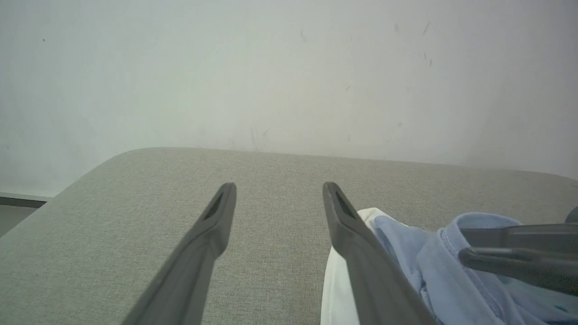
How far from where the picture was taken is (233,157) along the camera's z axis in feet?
1.470

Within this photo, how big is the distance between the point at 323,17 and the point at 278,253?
0.472 metres

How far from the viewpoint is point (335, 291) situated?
0.198 meters

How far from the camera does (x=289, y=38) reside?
19.50 inches

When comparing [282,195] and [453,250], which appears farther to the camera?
[282,195]

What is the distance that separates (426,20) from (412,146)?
0.994ft

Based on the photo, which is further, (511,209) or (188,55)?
(188,55)

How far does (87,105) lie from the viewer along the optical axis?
1.997ft

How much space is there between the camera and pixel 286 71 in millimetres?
533

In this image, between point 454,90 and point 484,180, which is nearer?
point 484,180

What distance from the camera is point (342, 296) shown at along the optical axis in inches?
7.66

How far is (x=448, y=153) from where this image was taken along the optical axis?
0.611 meters

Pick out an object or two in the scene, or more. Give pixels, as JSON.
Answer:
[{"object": "garment", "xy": [406, 244]}]

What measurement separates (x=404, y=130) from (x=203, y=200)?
1.721ft

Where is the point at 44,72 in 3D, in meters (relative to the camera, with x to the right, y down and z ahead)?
(-0.653, -0.228, 0.565)

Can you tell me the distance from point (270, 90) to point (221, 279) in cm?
44.8

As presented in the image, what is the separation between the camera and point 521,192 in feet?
1.130

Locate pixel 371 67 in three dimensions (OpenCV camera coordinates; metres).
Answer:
(0.196, -0.207, 0.515)
